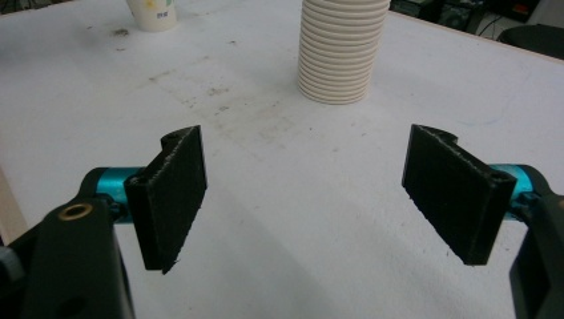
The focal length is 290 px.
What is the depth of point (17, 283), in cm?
6.0
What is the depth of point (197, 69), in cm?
31.7
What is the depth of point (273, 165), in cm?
21.6
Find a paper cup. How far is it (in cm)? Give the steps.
Position in the image: (157, 15)
Edges: (135, 15), (176, 15)
Size in pixels = 176 - 135 = 41 px
Physical size ≈ 5.2 cm
Depth = focal length · physical size / size in pixels = 290 · 5.2 / 41 = 36.8 cm
